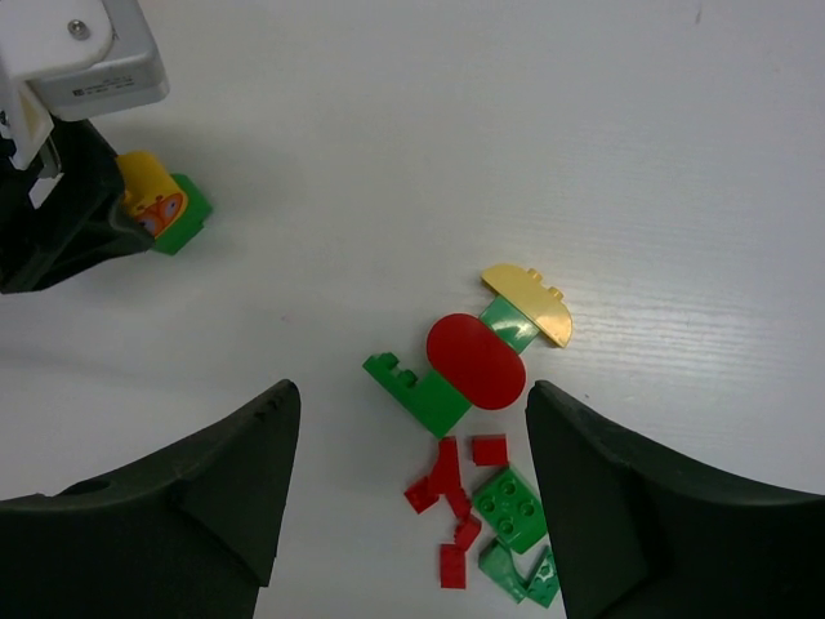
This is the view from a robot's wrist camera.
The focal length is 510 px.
The 3D distance between the green brick at <505, 502> and the red oval lego at <465, 351> comes to 3.6 in.
Measured along its longest side, the red oval lego is about 2.4 in.
The true width of the red oval lego is 1.4 in.
